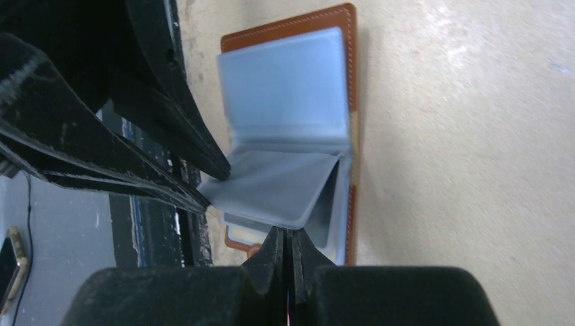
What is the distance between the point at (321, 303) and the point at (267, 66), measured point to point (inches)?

~6.6 in.

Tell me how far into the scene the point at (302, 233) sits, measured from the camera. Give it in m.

~0.120 m.

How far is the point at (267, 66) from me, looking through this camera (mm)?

~180 mm.

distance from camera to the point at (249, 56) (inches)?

~7.2 in.

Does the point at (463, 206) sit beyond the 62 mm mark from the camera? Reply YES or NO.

YES.

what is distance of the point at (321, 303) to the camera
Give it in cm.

~3.2 cm.

